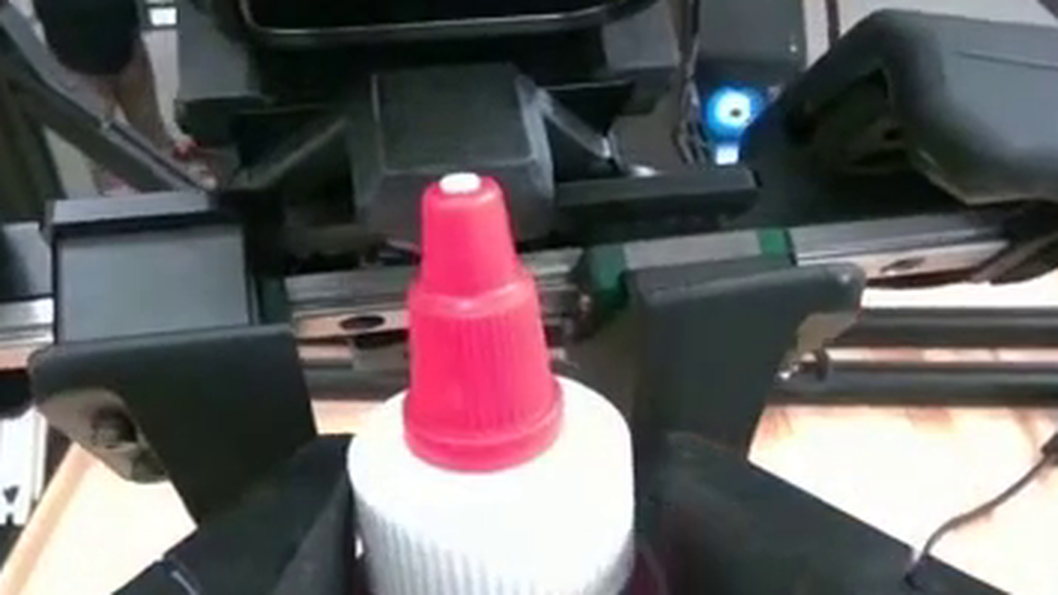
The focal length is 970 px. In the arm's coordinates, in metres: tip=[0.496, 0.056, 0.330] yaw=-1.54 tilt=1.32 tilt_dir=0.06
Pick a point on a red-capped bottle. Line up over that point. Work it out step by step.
Red-capped bottle: pixel (497, 578)
Spot straight below the gripper: (529, 483)
Offset right in the image ≈ -0.004 m
Offset up in the image ≈ -0.024 m
Image right, in the arm's axes = (cos(yaw), sin(yaw)) = (cos(-1.54), sin(-1.54)) = (0.031, -1.000)
Image up, in the arm's axes = (-sin(yaw), cos(yaw)) = (1.000, 0.031)
Move = offset right * image right + offset up * image up = -0.004 * (0.031, -1.000) + (-0.024) * (1.000, 0.031) = (-0.024, 0.003) m
Goal = tip + move = (0.496, 0.056) + (-0.024, 0.003) = (0.472, 0.059) m
Distance to move = sqrt((-0.024)^2 + 0.003^2) = 0.024 m
Already lined up (within 0.02 m)? 0.024 >= 0.02, so no
